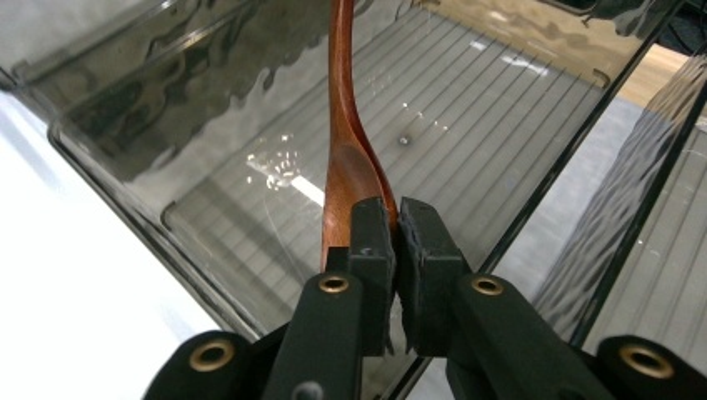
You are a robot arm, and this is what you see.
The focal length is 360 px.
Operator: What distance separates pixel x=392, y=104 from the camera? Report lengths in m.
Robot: 0.231 m
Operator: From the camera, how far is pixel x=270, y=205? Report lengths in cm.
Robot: 20.0 cm
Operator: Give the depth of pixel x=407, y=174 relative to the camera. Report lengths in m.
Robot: 0.206 m
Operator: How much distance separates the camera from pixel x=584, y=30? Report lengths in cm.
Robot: 22.5 cm
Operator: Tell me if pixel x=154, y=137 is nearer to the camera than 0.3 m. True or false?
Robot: true
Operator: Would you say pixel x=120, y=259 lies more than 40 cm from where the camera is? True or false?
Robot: false
